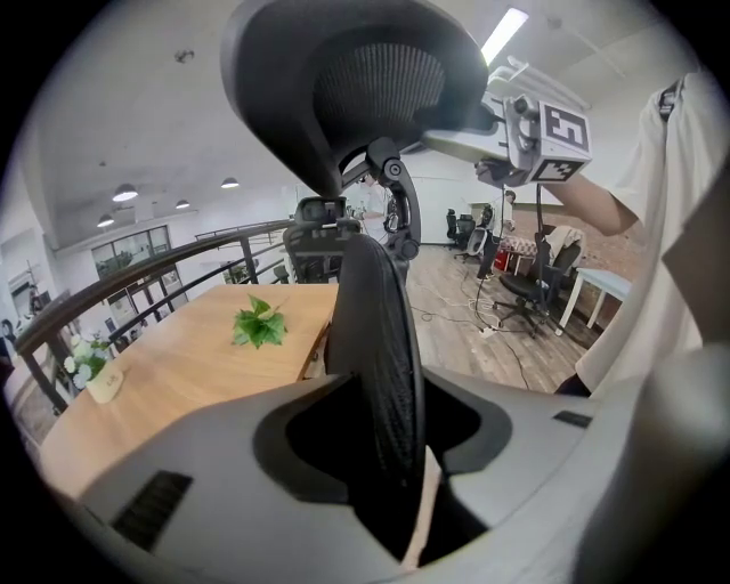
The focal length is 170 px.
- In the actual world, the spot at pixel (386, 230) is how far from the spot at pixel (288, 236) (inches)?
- 44.5 in
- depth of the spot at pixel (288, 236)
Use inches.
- 34.4 in
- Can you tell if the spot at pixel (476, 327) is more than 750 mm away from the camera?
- yes
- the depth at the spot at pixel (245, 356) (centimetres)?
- 36.6 cm
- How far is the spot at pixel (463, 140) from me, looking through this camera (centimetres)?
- 13.7 cm
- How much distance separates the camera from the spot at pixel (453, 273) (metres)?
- 3.006 m
